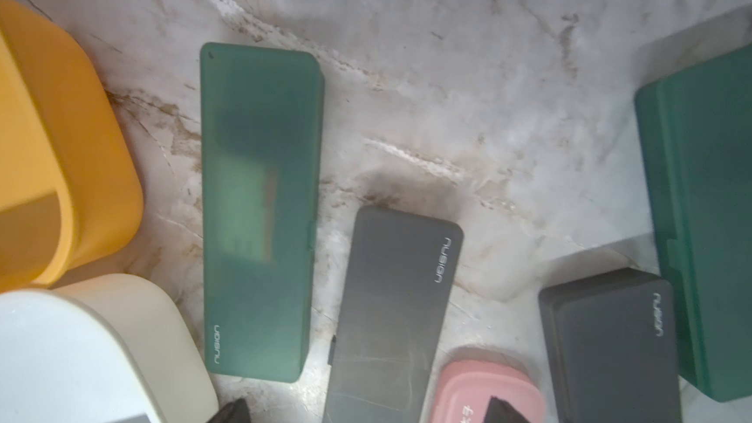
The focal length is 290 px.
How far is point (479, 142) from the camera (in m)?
0.192
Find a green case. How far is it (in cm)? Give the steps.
Location: (262, 88)
Edge pixels: (203, 212), (316, 212)
Apparent size = 316 − 203 = 113 px
True size ≈ 7.2 cm
Distance from the camera = focal length × true size ÷ apparent size = 290 × 7.2 ÷ 113 = 18.5 cm
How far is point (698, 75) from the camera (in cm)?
15.6
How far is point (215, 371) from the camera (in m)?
0.210
